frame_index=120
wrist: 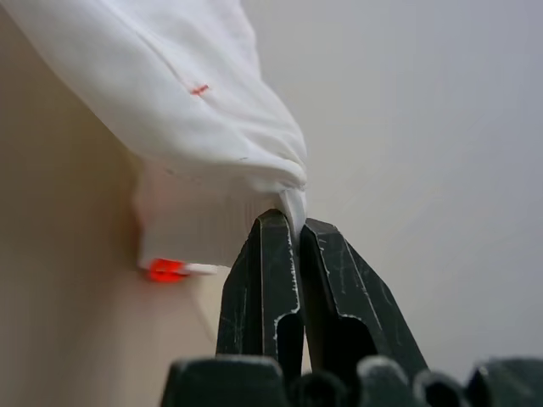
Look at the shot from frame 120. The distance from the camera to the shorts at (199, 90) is nine centimetres.
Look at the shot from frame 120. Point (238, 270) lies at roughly seven centimetres from the camera.
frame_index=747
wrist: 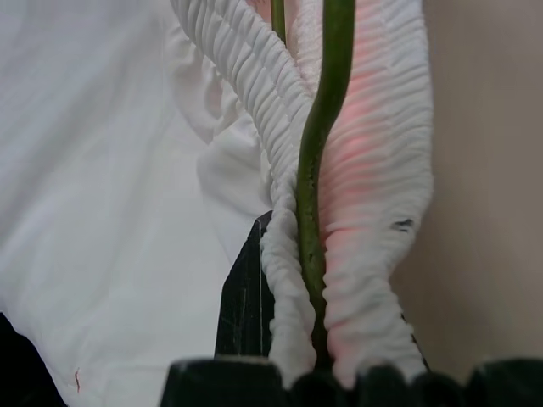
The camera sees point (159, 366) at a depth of seventeen centimetres.
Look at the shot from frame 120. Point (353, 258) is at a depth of seven centimetres.
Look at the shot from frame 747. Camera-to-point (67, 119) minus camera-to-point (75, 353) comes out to four centimetres.
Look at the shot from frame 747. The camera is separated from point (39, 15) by twenty-four centimetres.
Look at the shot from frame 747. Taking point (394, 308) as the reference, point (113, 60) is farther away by thirteen centimetres.
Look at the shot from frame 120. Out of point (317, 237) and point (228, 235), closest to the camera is point (317, 237).
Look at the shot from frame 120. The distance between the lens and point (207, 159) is eight centimetres.
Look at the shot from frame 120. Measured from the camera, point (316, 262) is seven centimetres away.
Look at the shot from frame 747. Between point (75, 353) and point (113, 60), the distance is eighteen centimetres.
